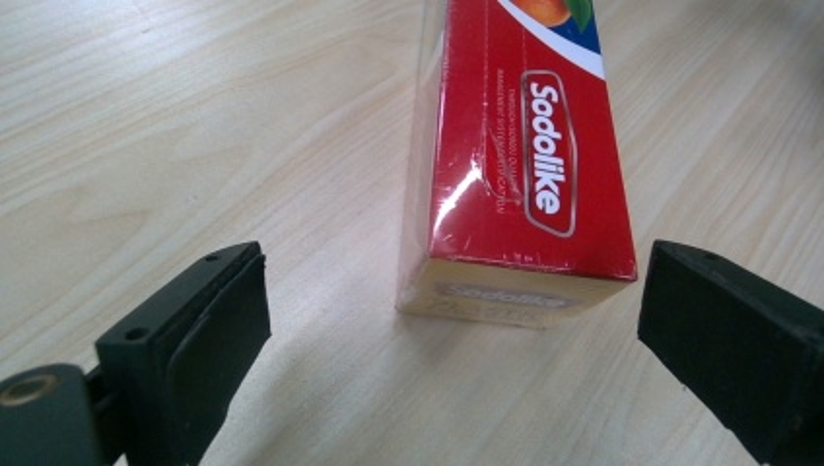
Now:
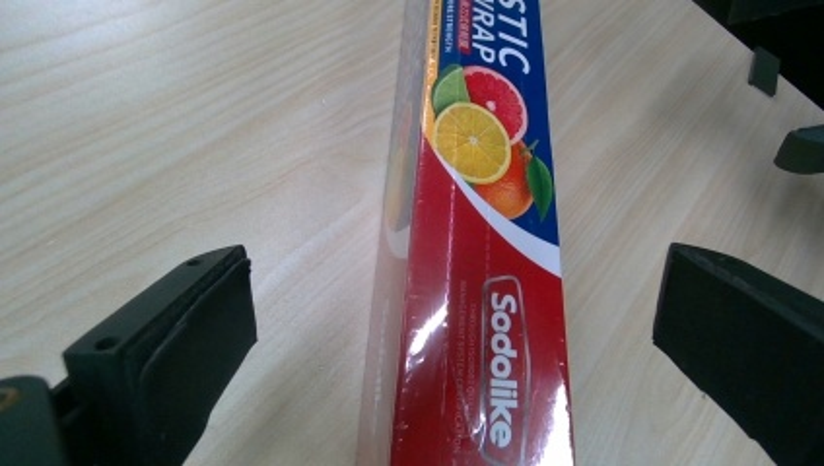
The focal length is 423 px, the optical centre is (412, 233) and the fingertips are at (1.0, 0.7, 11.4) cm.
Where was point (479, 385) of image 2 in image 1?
[521, 157]
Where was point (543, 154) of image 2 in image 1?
out of view
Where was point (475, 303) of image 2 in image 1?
[513, 89]
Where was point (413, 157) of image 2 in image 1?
out of view
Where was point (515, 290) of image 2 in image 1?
[556, 83]
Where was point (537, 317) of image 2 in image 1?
[581, 109]
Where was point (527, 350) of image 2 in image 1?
[572, 134]
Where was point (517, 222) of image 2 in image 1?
[556, 30]
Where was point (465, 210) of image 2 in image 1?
[499, 13]
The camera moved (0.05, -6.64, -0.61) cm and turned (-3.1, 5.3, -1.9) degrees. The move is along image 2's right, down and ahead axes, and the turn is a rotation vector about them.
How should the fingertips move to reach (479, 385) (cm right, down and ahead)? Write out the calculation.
Same point in image 1: (521, 157)
Lens distortion: small
Without the rotation = (521, 157) rotated by (3.1, -5.3, 1.9) degrees = (484, 138)
Shift in y = 138 - 385 = -247 px
Pixels from centre = 138 - 233 = -95 px
Depth = (focal length * move down - pixels from centre * move ahead) / shift = (423 * (-6.64) - (-95) * (-0.61)) / (-247) = (-2808.72 - 57.95) / (-247) = -2866.67 / (-247) = 11.6 cm
Right of the camera = (x - centre x) * depth / focal length = (479 - 412) * 11.6 / 423 = 1.8 cm
Down from the camera = (y - centre y) * depth / focal length = (385 - 233) * 11.6 / 423 = 4.2 cm
Offset = (right, down, depth) - fingertips = (1.8, 4.2, 11.6) - (1.0, 0.7, 11.4) = (0.8, 3.5, 0.2) cm
Between the fingers? no
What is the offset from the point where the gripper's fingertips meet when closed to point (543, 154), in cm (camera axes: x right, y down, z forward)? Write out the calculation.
Same point in image 1: out of view, so can't triangulate
Depth by eye ≈ 15.3 cm
Right of the camera = (x - centre x) * depth / focal length = (543 - 412) * 15.3 / 423 = 4.7 cm
Down from the camera = (y - centre y) * depth / focal length = (154 - 233) * 15.3 / 423 = -2.9 cm
Offset = (right, down, depth) - fingertips = (4.7, -2.9, 15.3) - (1.0, 0.7, 11.4) = (3.7, -3.6, 3.9) cm
Between the fingers? no
